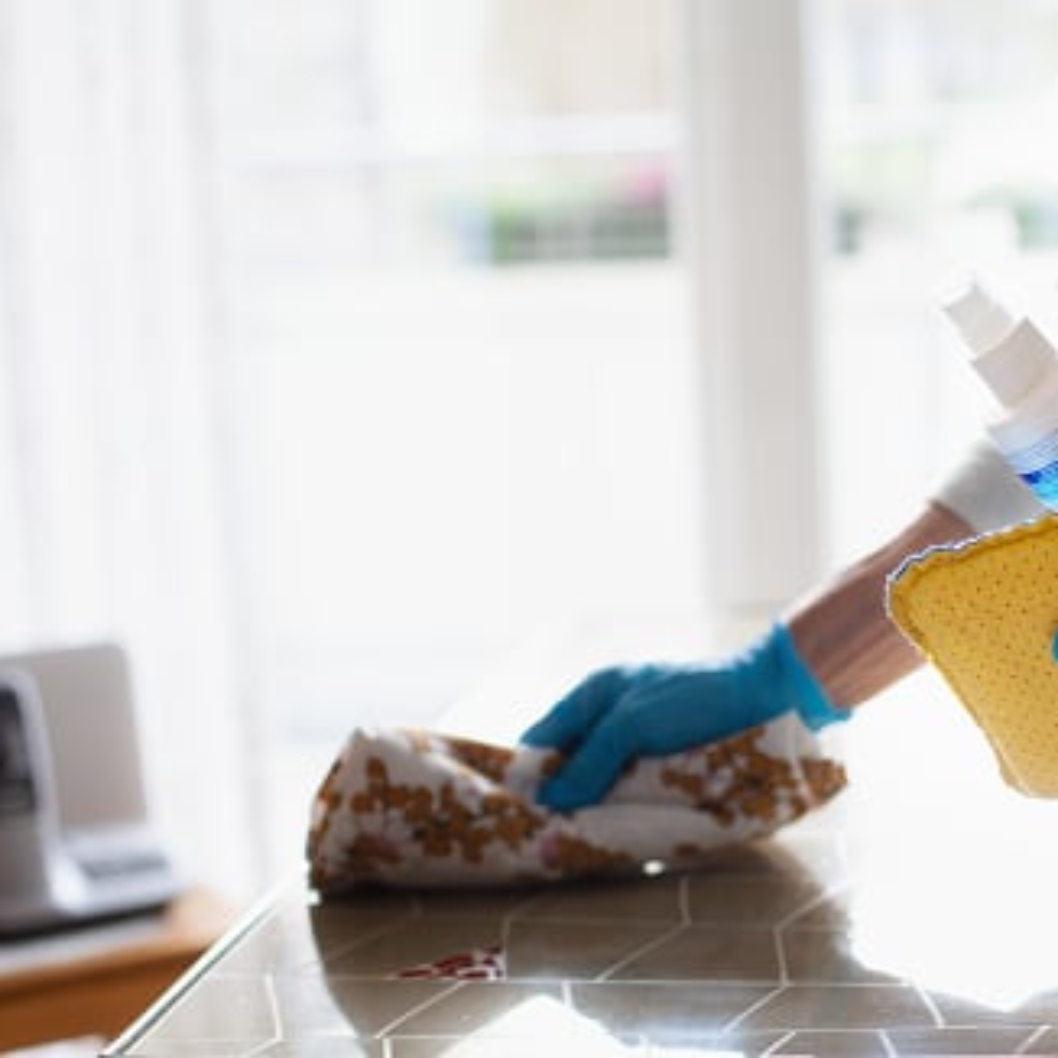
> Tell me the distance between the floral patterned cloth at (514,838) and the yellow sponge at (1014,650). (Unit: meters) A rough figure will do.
0.31 meters
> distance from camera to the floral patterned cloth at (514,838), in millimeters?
1586 millimeters
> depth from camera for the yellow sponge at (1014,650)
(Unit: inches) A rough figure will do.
55 inches
